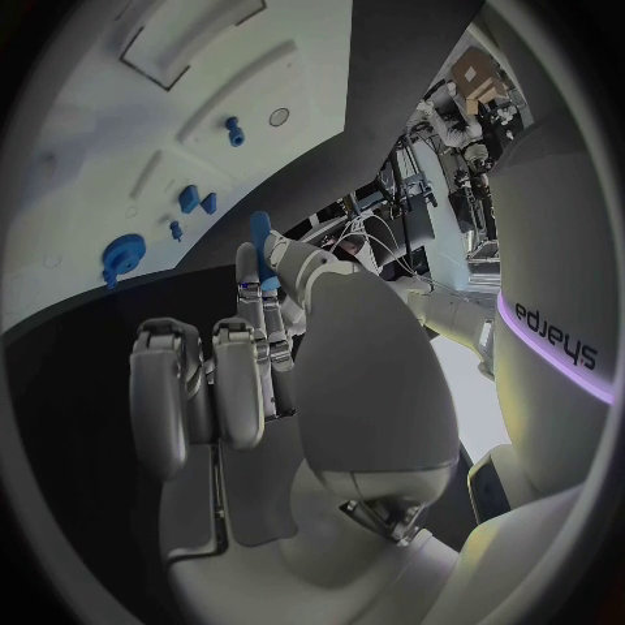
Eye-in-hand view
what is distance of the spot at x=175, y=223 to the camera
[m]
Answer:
0.172m.
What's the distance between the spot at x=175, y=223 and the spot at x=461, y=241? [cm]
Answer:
362.2cm.
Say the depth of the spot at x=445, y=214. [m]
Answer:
2.221m.
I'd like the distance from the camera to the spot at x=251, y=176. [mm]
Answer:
211mm.
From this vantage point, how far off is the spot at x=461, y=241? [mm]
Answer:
2251mm.
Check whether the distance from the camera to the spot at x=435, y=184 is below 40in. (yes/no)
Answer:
No.
